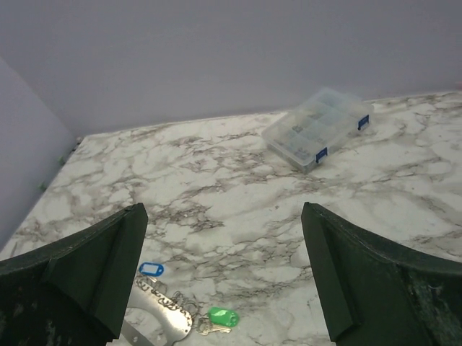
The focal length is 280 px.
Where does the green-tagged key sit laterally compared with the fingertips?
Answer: Left 13 mm.
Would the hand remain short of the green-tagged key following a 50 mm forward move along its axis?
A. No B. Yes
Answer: A. No
